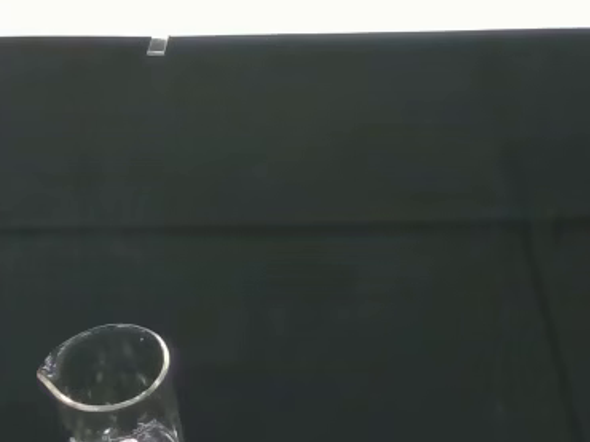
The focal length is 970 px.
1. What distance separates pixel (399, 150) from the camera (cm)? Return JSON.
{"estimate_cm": 89}
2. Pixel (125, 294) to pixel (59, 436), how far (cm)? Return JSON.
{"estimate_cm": 14}
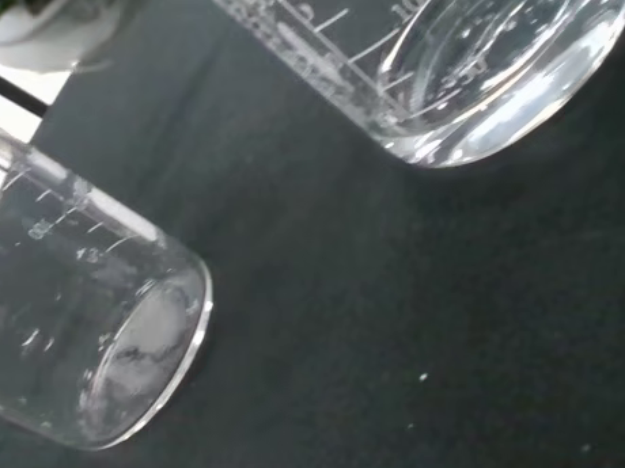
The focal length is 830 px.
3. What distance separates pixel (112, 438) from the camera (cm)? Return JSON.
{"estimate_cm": 21}
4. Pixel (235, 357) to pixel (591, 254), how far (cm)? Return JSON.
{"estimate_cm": 9}
